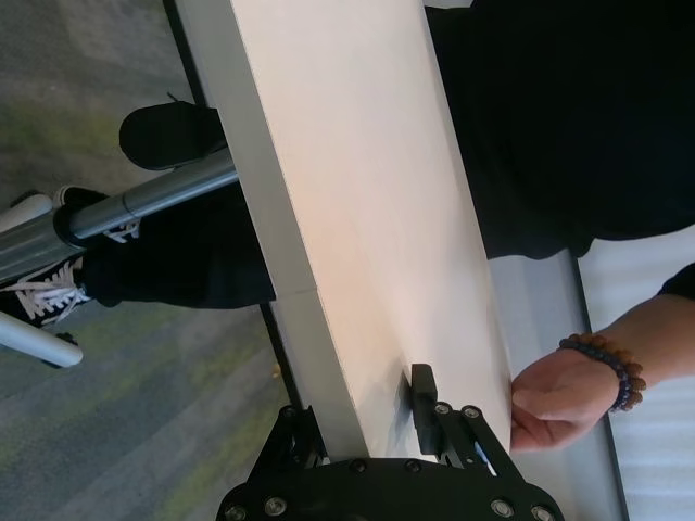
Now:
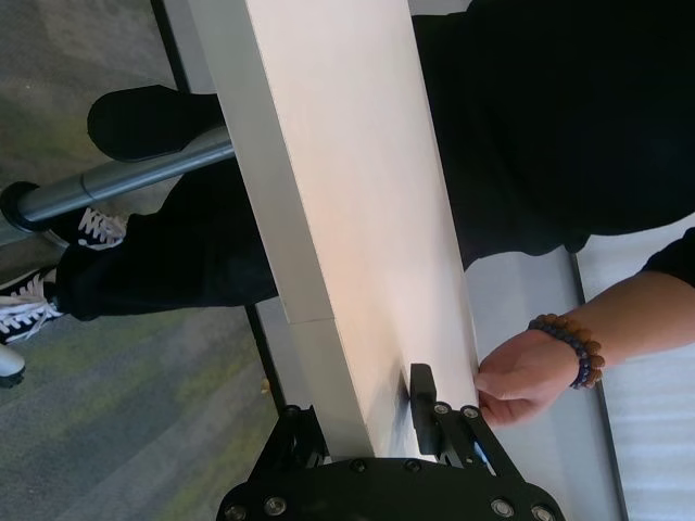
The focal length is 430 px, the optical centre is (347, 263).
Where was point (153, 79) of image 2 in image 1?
[167, 79]
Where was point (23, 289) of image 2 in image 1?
[55, 275]
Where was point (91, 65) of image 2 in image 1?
[109, 65]
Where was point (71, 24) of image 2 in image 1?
[90, 26]
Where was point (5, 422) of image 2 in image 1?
[43, 397]
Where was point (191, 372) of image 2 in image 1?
[207, 356]
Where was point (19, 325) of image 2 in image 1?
[52, 308]
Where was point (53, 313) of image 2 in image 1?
[82, 297]
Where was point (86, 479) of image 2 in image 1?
[114, 451]
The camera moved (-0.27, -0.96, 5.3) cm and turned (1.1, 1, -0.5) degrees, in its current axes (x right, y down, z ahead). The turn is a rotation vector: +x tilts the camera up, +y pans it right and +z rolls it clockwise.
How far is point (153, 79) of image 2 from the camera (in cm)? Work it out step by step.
Same point in image 1: (167, 79)
Lens distortion: small
Without the rotation = (167, 79) rotated by (-1.1, -1, 0.5) degrees = (161, 86)
Parallax in x = 161 - 153 = 8 px, too small to triangulate
Depth by eye: about 121.9 cm
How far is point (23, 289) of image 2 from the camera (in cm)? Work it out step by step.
Same point in image 1: (55, 275)
Lens distortion: small
Without the rotation = (55, 275) rotated by (-1.1, -1, 0.5) degrees = (44, 281)
Parallax in x = 44 - 23 = 21 px
Pixels from centre = 44 - 347 = -303 px
Depth = (focal length * move right - pixels from centre * move ahead) / parallax = (430 * (-0.27) - (-303) * 5.3) / 21 = (-116.1 - (-1605.9)) / 21 = 1489.8 / 21 = 70.9 cm
